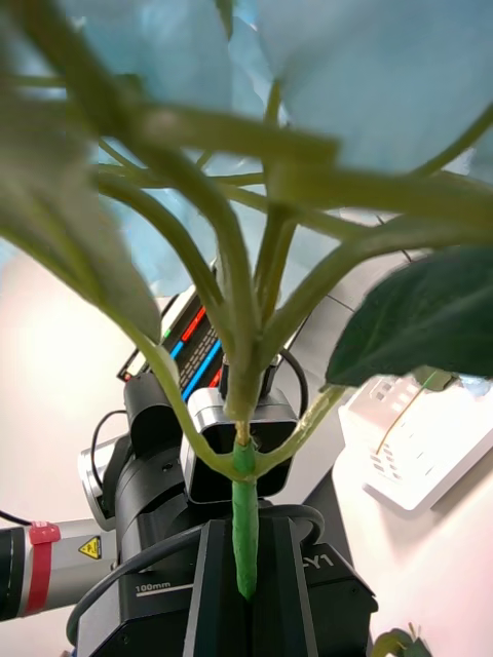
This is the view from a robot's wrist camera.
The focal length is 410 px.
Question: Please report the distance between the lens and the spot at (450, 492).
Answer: about 25 in

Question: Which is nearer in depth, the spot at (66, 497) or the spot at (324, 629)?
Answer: the spot at (324, 629)

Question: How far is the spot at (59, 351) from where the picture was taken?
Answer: about 95 in

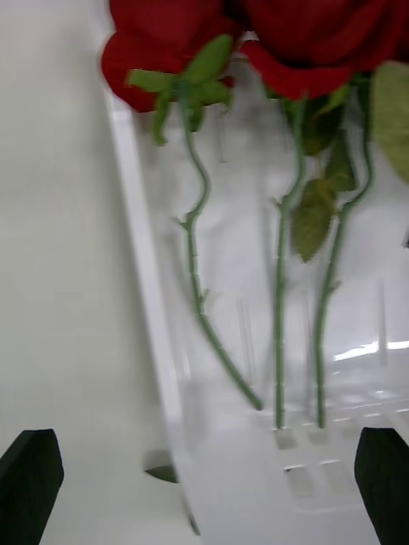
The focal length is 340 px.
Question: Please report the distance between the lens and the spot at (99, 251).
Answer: about 10 in

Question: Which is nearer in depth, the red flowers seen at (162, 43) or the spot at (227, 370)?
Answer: the red flowers seen at (162, 43)

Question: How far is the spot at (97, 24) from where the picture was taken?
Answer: about 8 in

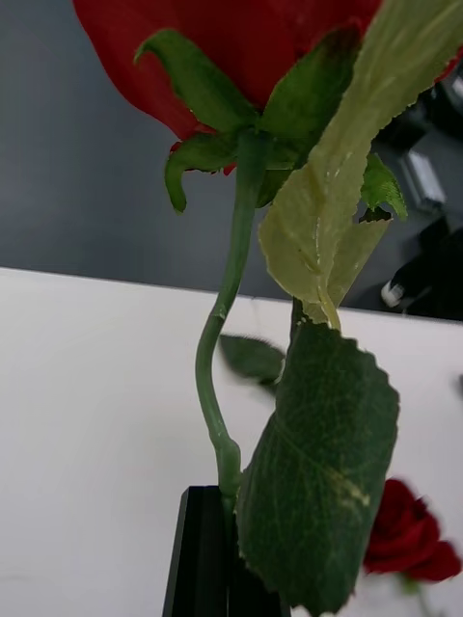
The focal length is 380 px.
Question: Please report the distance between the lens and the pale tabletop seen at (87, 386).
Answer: about 12 in

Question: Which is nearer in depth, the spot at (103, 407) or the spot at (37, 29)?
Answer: the spot at (103, 407)

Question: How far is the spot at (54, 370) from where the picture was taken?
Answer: about 12 in

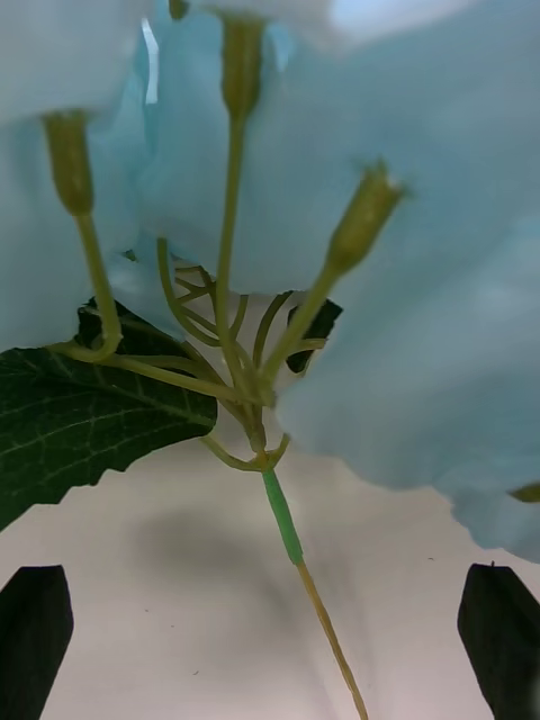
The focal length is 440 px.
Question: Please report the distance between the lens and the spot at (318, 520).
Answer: about 6 in

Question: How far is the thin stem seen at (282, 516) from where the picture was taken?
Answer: about 5 in

